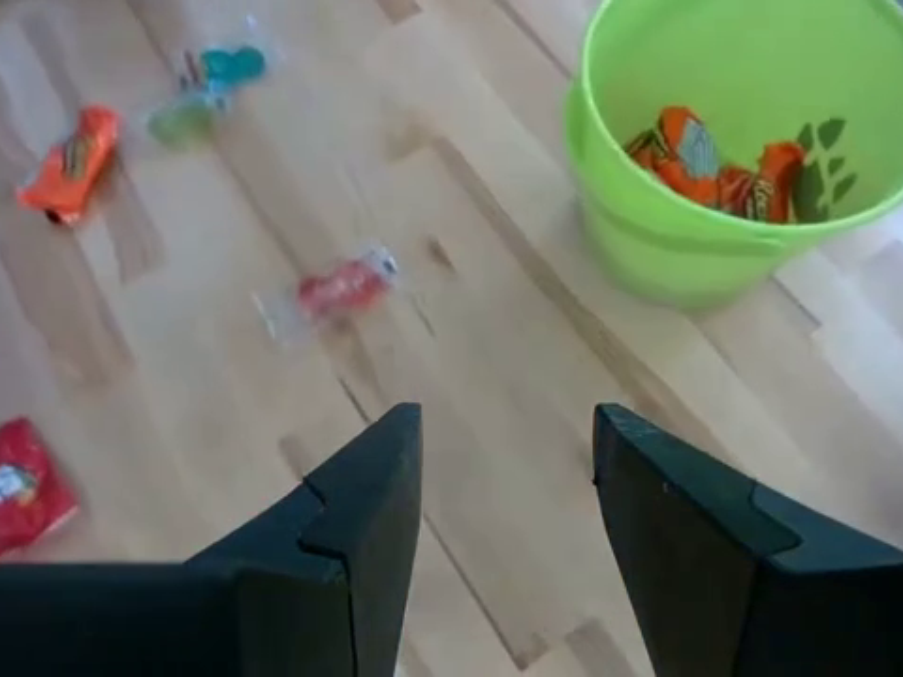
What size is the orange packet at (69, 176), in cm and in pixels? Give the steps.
True size: about 7.4 cm
Opposite edges: (43, 211), (116, 116)
Apparent size = sqrt((116 - 43)^2 + (211 - 116)^2) = 120 px
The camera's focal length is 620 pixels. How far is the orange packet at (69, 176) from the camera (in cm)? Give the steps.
Depth = focal length * true size / apparent size = 620 * 7.4 / 120 = 38.2 cm
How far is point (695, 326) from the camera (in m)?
0.331
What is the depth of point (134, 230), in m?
0.360
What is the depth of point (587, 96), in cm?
24.3
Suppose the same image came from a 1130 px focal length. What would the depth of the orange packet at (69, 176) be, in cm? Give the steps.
Depth = focal length * true size / apparent size = 1130 * 7.4 / 120 = 69.7 cm
